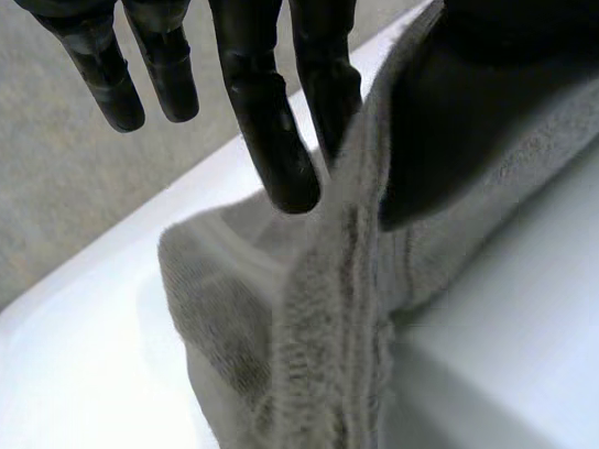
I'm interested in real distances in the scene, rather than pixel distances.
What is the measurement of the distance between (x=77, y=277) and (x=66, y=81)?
0.274m

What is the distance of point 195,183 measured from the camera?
654 mm

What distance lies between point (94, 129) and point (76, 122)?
0.024 m

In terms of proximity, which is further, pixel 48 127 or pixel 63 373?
pixel 48 127

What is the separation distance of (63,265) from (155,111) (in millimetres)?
274

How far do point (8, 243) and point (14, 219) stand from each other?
0.038 meters

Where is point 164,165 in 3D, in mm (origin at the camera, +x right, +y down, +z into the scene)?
(-215, -94, 698)

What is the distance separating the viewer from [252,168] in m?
0.589

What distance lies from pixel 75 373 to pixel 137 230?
0.827ft

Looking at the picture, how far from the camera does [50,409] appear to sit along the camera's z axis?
38.0 cm

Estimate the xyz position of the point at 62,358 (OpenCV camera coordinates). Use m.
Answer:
(-0.243, 0.137, 0.439)

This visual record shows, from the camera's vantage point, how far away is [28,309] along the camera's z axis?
0.594m

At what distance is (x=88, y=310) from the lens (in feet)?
1.613

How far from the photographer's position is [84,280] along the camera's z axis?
1.872ft

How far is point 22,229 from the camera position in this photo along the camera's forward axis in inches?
25.04

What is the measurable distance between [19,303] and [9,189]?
165 millimetres

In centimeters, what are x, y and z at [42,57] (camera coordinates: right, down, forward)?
(-34.7, -22.5, 59.5)

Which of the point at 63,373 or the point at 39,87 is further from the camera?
the point at 39,87

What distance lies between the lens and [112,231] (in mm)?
669

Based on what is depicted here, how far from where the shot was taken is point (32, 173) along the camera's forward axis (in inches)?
24.55
